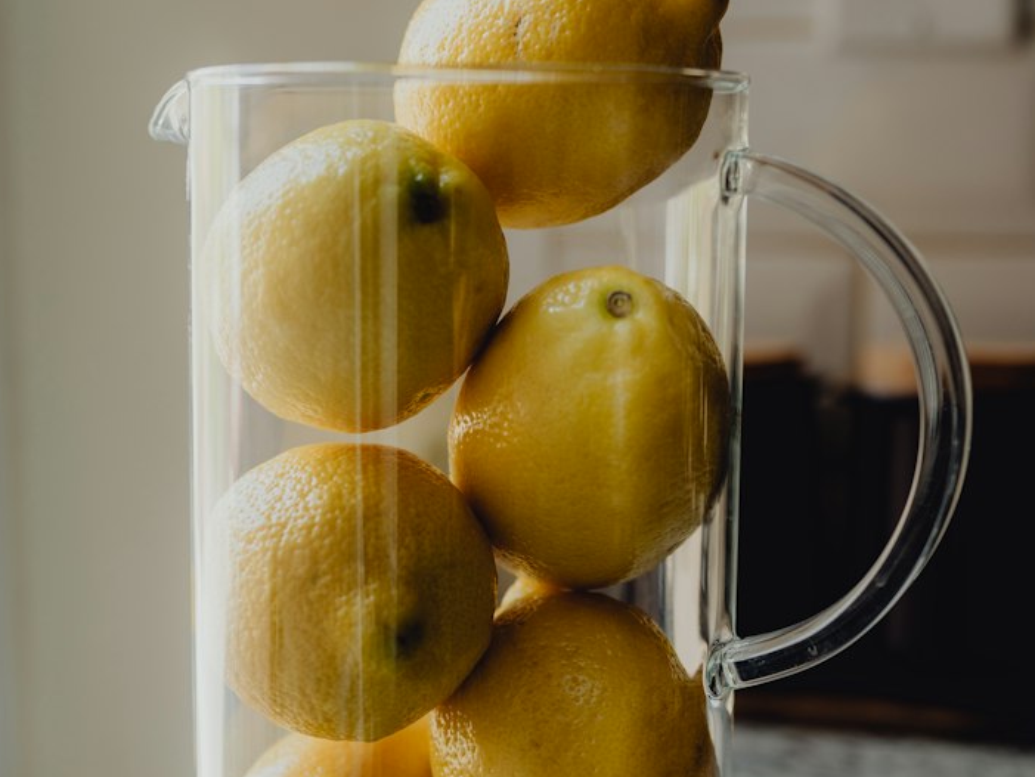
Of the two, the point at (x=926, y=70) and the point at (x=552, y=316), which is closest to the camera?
It's the point at (x=552, y=316).
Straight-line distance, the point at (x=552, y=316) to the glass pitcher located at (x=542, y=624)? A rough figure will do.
6 centimetres or so.
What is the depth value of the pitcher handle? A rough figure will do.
That's 54 centimetres.
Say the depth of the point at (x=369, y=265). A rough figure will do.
Depth: 51 centimetres.
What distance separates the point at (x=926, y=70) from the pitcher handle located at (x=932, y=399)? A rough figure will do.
About 37 centimetres apart.
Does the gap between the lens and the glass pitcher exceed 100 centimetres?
no
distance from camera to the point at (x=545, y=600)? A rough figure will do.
53 centimetres.
